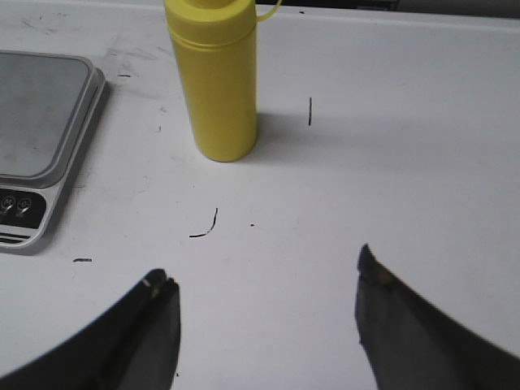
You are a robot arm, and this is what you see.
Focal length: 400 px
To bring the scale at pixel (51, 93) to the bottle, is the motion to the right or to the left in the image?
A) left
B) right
B) right
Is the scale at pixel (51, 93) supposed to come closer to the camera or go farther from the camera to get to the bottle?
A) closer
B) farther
A) closer
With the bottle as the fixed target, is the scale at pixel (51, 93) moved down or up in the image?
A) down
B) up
B) up
